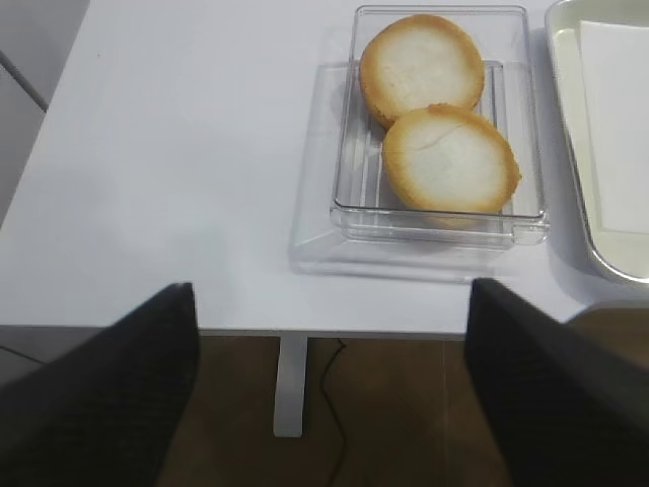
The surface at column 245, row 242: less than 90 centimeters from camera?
Yes.
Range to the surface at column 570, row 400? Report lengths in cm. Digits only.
7.4
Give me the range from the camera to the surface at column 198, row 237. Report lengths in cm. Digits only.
37.6
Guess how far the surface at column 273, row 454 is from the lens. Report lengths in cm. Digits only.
111.8
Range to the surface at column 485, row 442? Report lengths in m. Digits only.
1.099
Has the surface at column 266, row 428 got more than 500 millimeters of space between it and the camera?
Yes.
